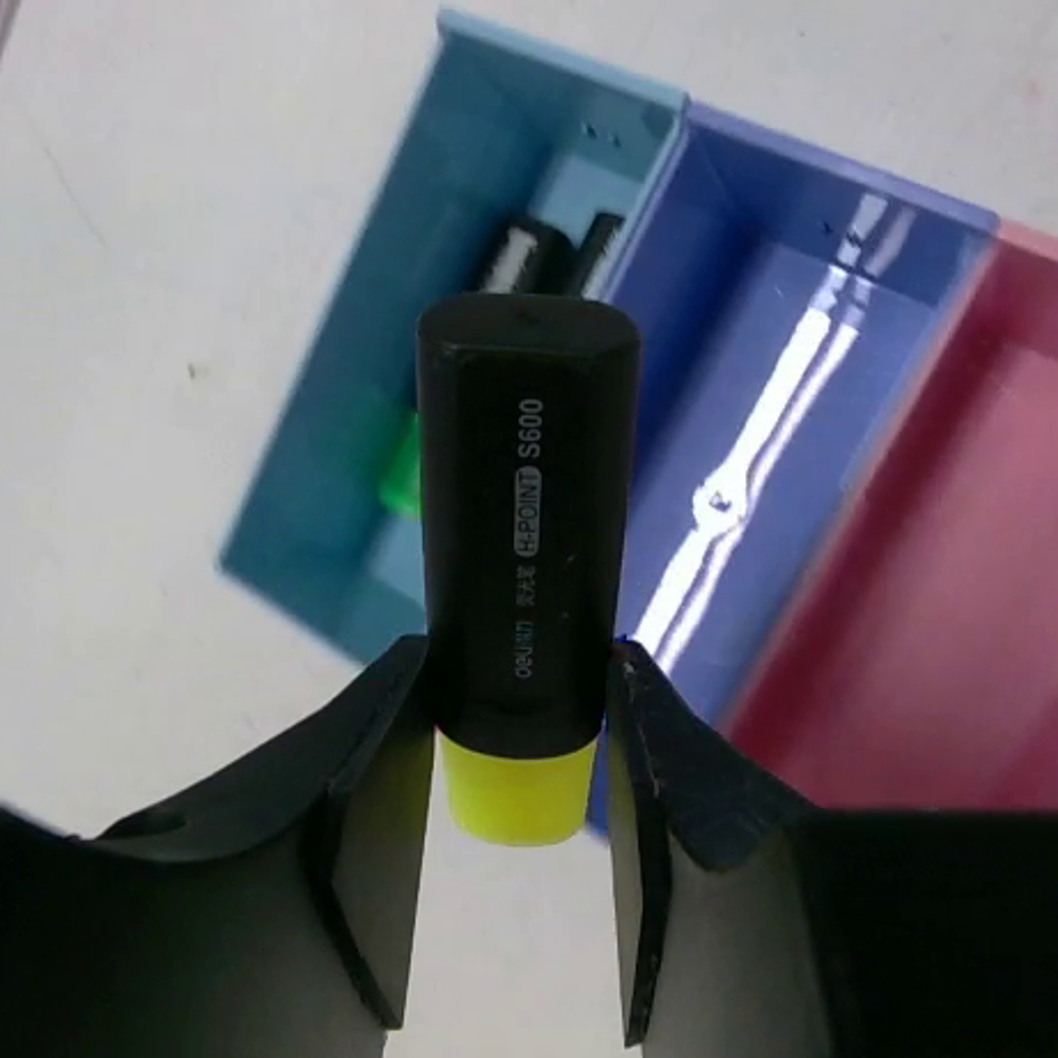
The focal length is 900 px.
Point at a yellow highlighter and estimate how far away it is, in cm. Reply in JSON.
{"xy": [529, 377], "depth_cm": 9.6}
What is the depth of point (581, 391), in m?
0.10
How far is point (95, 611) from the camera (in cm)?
38.0
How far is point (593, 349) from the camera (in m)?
0.10
